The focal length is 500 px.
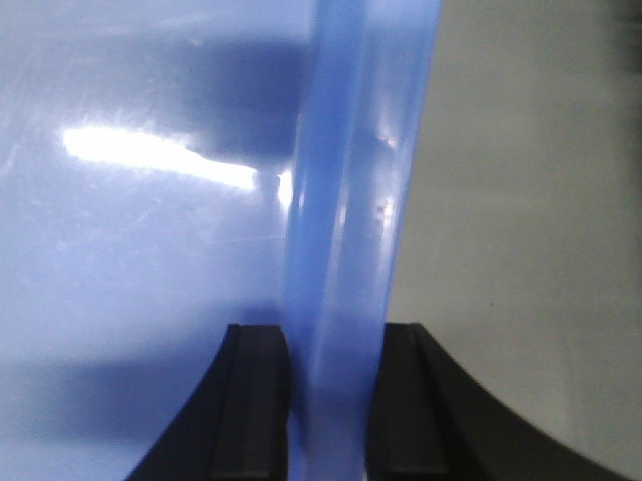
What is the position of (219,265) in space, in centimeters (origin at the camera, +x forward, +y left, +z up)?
(14.4, 2.9, -1.2)

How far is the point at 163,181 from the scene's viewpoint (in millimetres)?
141

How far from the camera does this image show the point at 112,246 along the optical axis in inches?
5.51

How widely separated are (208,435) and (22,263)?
0.10m

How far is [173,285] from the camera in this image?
0.469 feet

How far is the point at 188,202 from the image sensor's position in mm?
142

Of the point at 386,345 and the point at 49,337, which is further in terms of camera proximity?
the point at 49,337

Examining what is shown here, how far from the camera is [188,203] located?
142 mm

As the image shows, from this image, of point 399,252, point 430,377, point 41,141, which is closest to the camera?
point 430,377

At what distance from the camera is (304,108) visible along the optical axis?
0.474ft

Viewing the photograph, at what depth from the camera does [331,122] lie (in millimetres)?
126

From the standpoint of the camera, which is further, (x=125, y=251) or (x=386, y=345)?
(x=125, y=251)

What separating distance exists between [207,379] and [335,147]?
0.196 ft

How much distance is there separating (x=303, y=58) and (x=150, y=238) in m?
0.07

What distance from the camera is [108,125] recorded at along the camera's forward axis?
13.8 cm

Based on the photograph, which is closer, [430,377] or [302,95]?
[430,377]

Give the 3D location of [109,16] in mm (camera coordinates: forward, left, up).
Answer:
(138, 58, 58)

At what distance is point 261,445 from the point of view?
7.2 cm

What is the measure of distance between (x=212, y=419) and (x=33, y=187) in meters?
0.10

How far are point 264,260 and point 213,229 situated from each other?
0.057ft

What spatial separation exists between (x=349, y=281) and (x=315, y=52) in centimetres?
7.4

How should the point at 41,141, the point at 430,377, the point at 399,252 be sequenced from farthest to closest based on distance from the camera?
1. the point at 399,252
2. the point at 41,141
3. the point at 430,377

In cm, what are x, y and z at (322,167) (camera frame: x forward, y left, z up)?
(12.9, -0.1, 1.5)
